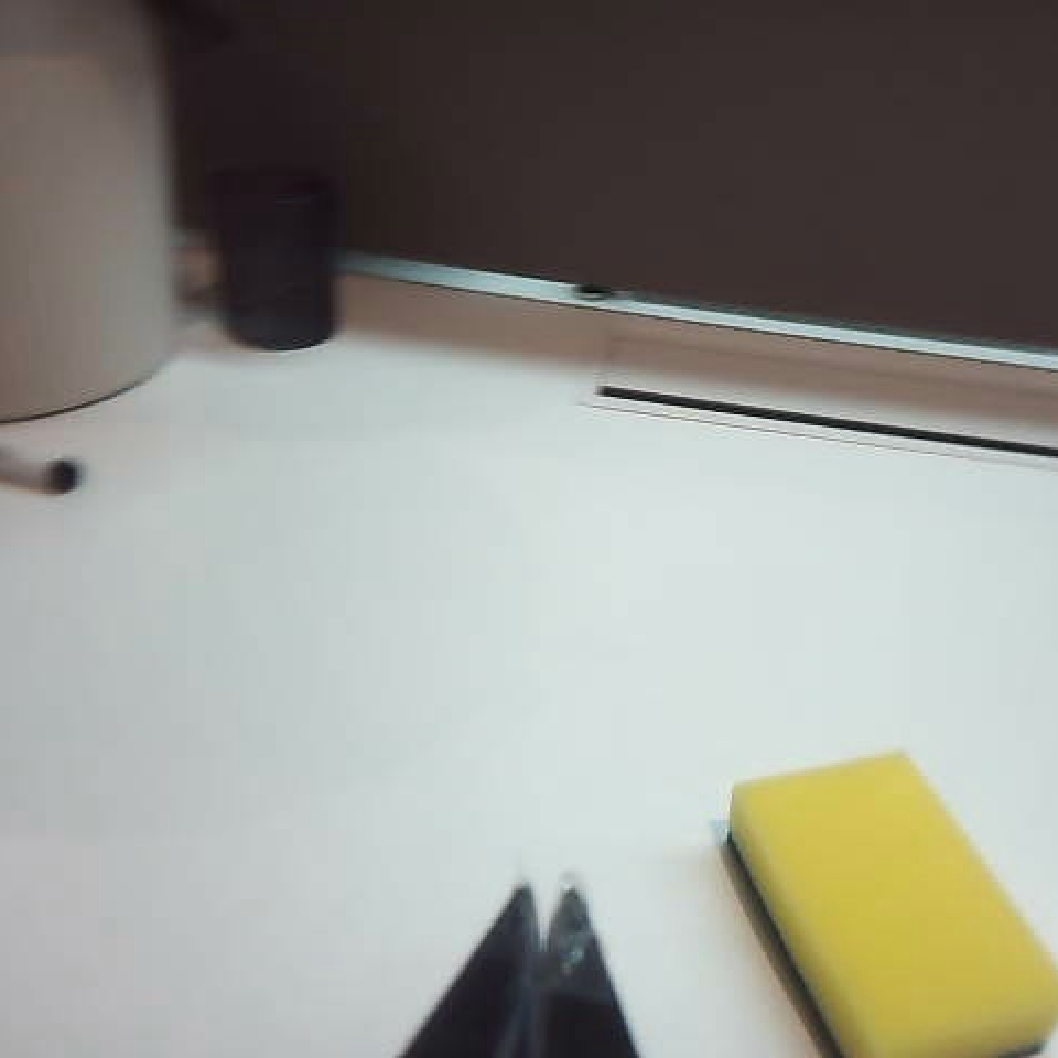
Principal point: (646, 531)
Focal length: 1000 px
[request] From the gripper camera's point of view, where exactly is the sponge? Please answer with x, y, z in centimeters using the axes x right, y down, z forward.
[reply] 8.4, 13.4, 31.1
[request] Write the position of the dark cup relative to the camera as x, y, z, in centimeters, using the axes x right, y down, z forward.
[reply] -23.1, -19.6, 62.0
